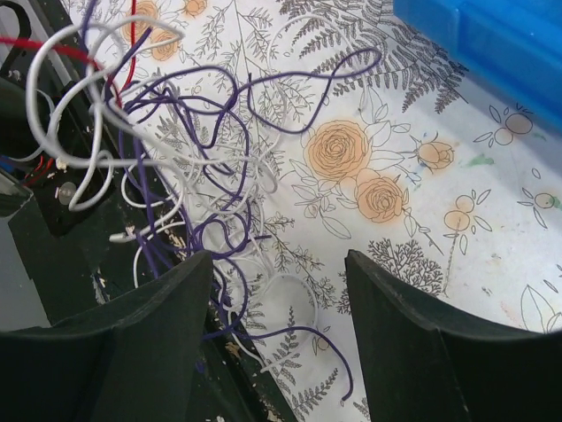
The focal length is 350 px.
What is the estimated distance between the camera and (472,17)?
0.496ft

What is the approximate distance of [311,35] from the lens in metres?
0.238

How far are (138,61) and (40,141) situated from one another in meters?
0.107

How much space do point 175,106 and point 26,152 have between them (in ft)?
0.467

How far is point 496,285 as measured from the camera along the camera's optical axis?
0.176 m

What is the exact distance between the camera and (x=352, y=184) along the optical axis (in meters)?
0.211

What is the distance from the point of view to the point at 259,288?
221mm

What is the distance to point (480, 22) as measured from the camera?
151mm

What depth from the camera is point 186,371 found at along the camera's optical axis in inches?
4.30

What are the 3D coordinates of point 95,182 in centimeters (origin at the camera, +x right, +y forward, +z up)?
(-15.4, 28.8, 2.4)

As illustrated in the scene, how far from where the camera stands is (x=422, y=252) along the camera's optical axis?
7.53 inches

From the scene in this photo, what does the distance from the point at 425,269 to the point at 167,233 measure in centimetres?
17.9

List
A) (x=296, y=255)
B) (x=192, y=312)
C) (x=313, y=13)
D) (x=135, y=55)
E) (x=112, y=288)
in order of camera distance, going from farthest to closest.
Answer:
(x=135, y=55) > (x=112, y=288) > (x=313, y=13) > (x=296, y=255) > (x=192, y=312)

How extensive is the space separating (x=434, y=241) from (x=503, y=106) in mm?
83

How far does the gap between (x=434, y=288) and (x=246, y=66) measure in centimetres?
19.3

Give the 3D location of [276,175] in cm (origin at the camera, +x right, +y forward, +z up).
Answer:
(-0.3, 23.0, 2.4)

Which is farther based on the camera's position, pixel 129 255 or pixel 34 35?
pixel 34 35

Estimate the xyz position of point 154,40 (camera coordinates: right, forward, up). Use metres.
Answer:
(-0.105, 0.289, 0.142)

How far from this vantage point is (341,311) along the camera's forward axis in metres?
0.201

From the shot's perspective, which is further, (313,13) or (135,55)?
(135,55)

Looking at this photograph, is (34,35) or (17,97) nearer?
(17,97)

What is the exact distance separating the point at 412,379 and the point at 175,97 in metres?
0.258

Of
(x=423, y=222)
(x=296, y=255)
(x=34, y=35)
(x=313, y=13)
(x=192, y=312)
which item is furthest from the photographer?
(x=34, y=35)
